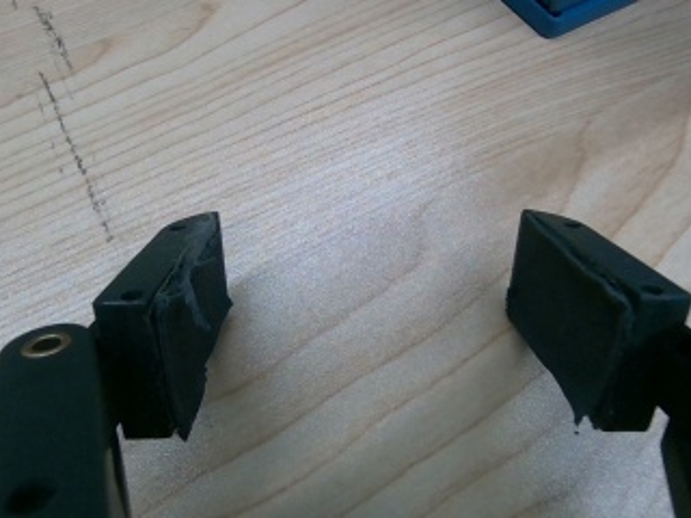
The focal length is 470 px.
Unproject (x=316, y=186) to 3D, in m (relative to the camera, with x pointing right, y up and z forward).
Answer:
(-0.007, 0.018, 0.120)

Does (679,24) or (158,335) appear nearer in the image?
(158,335)

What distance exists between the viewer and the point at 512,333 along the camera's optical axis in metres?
0.104

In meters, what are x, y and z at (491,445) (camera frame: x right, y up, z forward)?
(0.029, -0.037, 0.094)

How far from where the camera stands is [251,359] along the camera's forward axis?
0.100 m

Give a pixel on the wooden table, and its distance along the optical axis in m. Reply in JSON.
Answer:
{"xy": [346, 162], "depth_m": 0.123}

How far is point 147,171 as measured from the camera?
12.1cm

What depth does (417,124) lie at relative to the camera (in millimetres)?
130

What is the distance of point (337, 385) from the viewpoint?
0.098 metres

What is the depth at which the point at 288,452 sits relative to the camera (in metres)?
0.092

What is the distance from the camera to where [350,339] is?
0.103m

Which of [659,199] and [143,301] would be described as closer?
[143,301]

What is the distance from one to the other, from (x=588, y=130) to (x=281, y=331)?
0.100 m

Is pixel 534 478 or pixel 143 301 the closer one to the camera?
pixel 143 301

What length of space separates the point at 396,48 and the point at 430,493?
12.1 centimetres

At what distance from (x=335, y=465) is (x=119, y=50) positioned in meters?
0.132

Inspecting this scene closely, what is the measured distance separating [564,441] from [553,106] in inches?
3.55

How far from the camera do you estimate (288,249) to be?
11.2 centimetres
